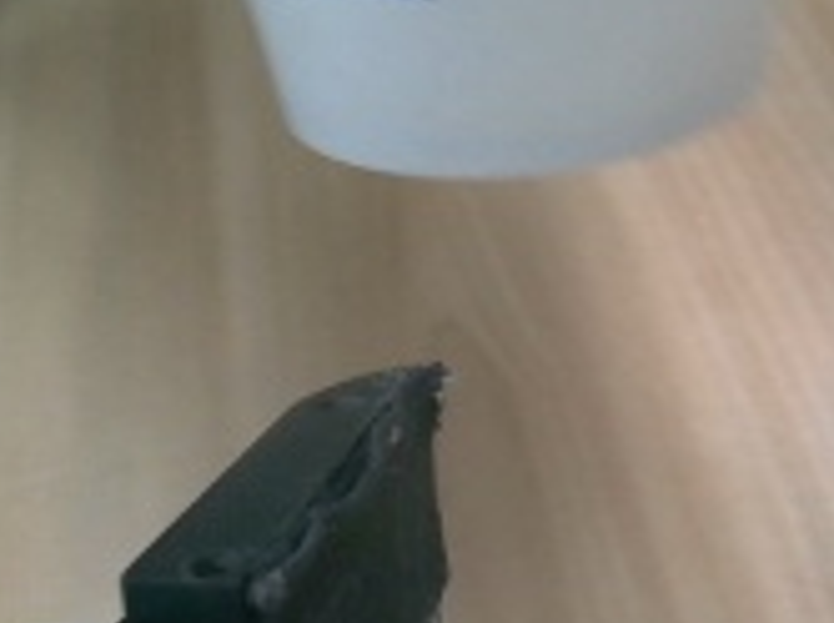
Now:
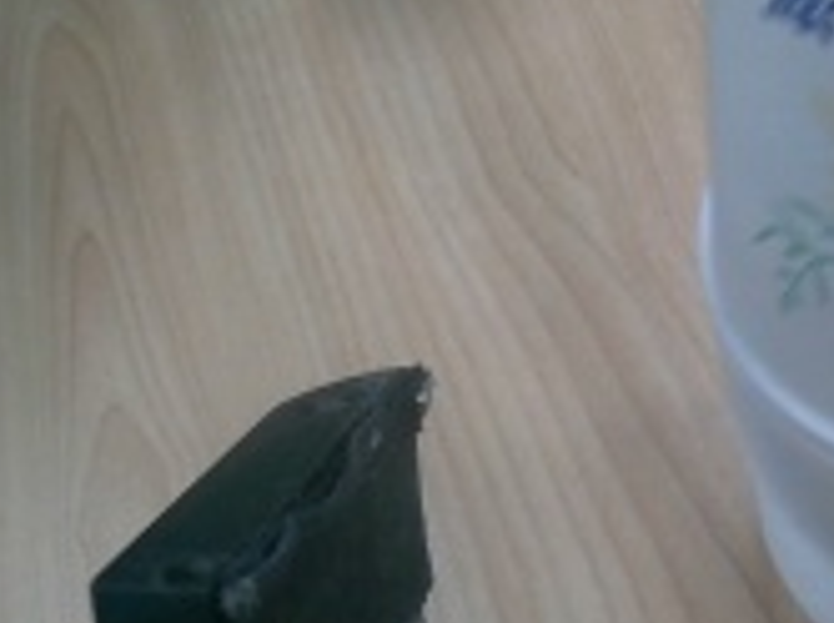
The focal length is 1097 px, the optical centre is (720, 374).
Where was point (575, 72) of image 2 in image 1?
out of view
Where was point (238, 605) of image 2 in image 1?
on the gripper
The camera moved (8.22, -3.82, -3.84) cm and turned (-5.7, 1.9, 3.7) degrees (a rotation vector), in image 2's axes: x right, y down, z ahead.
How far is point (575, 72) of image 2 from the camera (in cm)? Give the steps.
Match in image 1: out of view, so can't triangulate
Estimated depth ≈ 30.0 cm
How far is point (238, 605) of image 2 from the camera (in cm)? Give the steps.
Match in image 1: it moves with the camera, so can't triangulate
Estimated depth ≈ 6.5 cm
